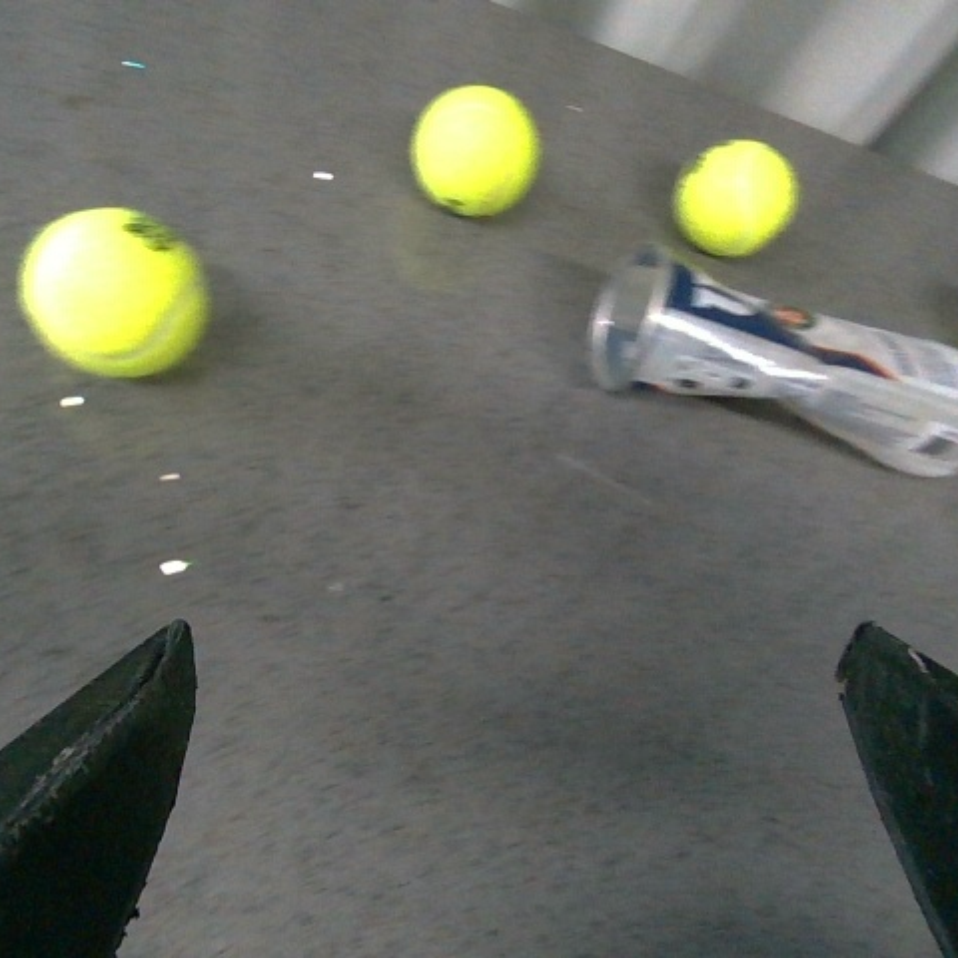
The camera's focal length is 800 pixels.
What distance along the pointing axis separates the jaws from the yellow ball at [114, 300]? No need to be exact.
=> 21 cm along the approach axis.
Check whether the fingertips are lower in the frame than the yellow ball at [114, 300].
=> Yes.
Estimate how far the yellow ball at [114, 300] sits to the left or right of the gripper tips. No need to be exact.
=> It comes to 13 cm to the left.
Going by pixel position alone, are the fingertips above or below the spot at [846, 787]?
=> In the image, the fingertips are above the spot at [846, 787].
